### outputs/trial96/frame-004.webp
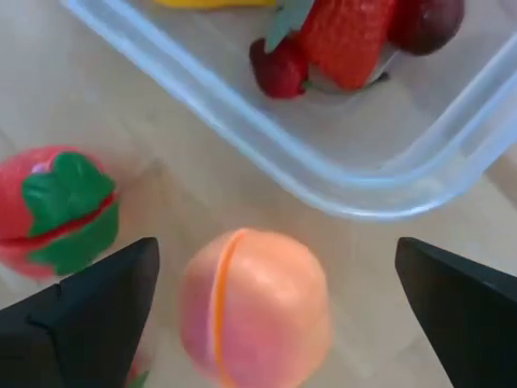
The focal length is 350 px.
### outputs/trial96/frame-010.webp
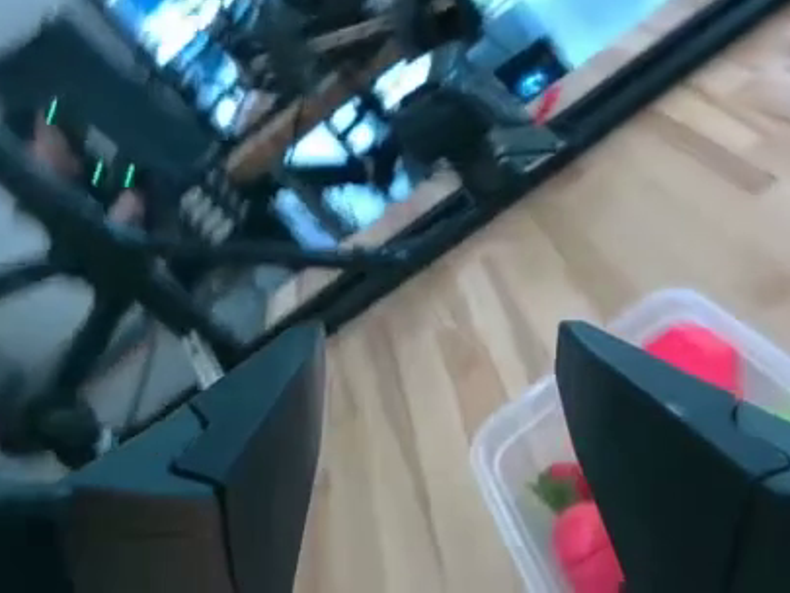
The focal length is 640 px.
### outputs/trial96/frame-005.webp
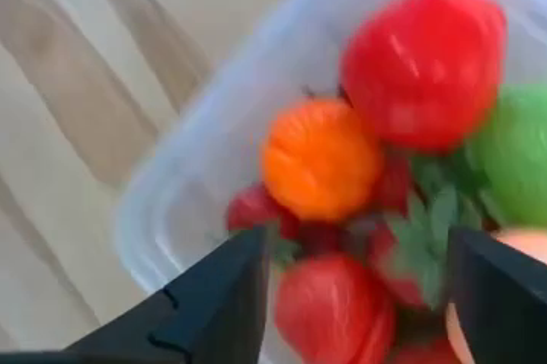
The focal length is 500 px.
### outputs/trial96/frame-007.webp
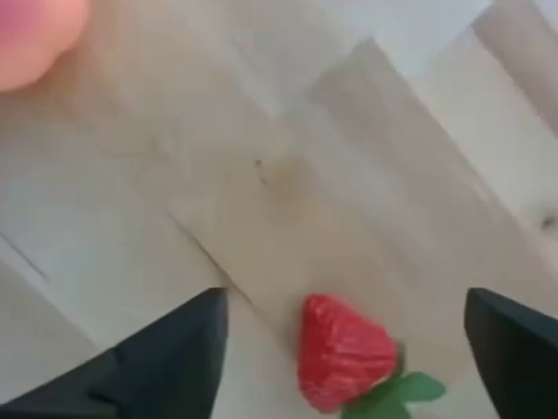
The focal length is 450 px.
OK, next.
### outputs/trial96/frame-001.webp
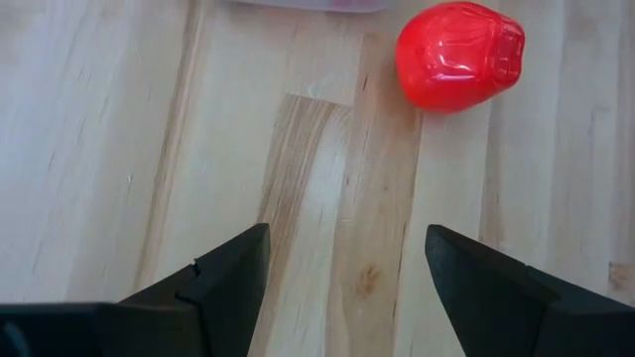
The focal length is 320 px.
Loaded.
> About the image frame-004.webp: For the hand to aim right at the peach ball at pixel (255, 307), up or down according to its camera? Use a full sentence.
For the jaws to point directly at the peach ball at pixel (255, 307), the camera frame direction is down.
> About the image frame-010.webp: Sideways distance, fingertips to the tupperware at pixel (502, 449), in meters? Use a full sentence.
Seen from the wrist camera, the tupperware at pixel (502, 449) is offset from the fingertips by 0.055 meters to the right.
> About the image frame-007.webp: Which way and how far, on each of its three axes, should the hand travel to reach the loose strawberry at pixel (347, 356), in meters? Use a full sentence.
The arm brings its fingertips to the loose strawberry at pixel (347, 356) by translating the gripper 0.002 meters to the left, 0.024 meters down and 0.013 meters forward.
